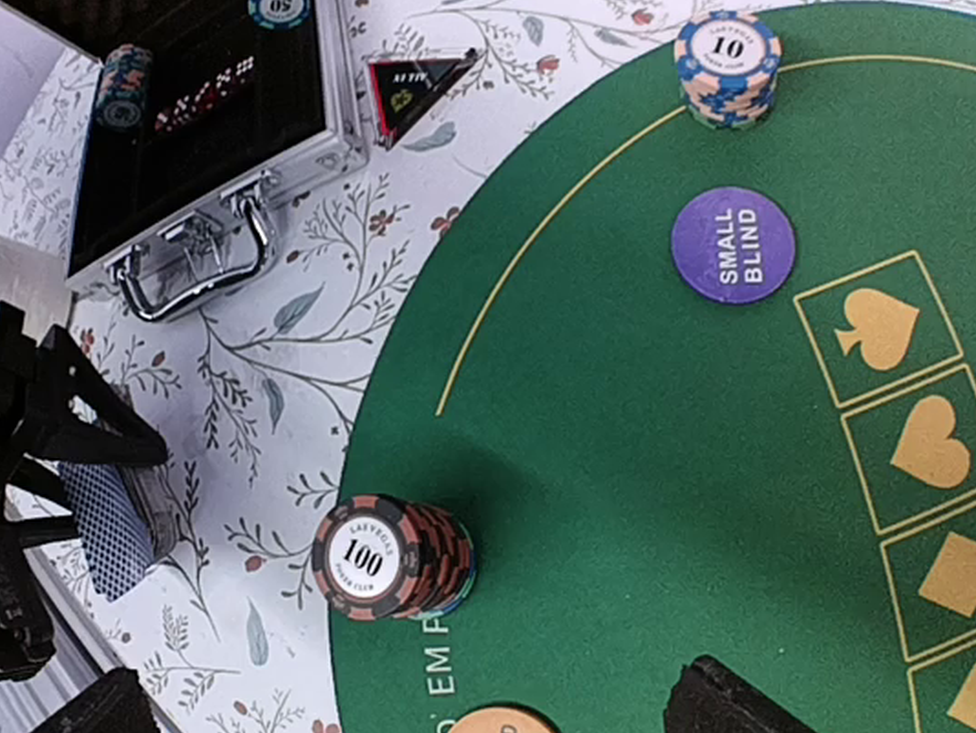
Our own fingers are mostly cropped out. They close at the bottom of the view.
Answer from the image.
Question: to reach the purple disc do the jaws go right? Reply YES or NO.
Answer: YES

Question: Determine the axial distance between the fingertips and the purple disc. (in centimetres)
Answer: Estimated 13.9 centimeters.

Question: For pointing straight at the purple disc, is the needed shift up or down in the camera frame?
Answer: Head up to aim at the purple disc.

